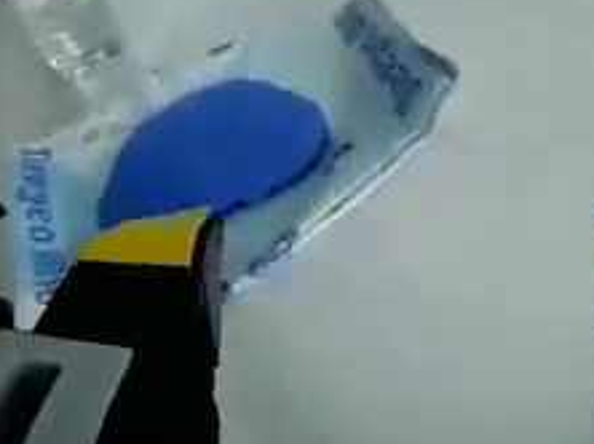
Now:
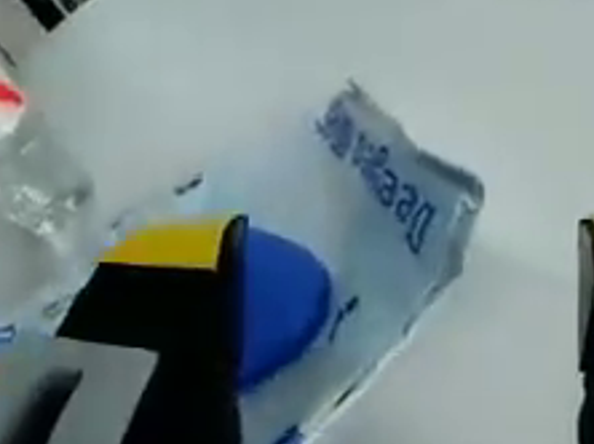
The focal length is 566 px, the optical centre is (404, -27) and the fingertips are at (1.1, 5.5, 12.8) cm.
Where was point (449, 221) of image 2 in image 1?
[431, 94]
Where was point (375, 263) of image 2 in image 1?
[368, 122]
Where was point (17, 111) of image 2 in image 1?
out of view
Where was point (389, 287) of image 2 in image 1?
[377, 138]
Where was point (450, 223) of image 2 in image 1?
[432, 96]
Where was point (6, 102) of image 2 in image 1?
out of view
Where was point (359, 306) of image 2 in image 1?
[352, 149]
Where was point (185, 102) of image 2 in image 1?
out of view
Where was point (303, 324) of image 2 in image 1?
[305, 160]
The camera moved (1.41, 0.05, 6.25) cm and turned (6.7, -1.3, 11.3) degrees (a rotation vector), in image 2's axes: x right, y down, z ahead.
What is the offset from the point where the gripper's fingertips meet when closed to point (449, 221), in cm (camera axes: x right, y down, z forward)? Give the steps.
Match in image 1: (431, 94)
Lens distortion: too large to triangulate
Depth by eye: about 13.9 cm
Right of the camera: about 1.2 cm
Down from the camera: about 6.6 cm
From the fingertips = (right, down, depth) - fingertips = (1.2, 6.6, 13.9) - (1.1, 5.5, 12.8) = (0.1, 1.1, 1.1) cm
Is that point where the fingertips would close? maybe
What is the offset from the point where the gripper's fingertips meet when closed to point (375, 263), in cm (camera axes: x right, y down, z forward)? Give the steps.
Match in image 1: (368, 122)
Lens distortion: too large to triangulate
Depth by eye: about 14.9 cm
Right of the camera: about -0.8 cm
Down from the camera: about 8.5 cm
From the fingertips = (right, down, depth) - fingertips = (-0.8, 8.5, 14.9) - (1.1, 5.5, 12.8) = (-1.9, 3.0, 2.1) cm
Is that point where the fingertips would close? no
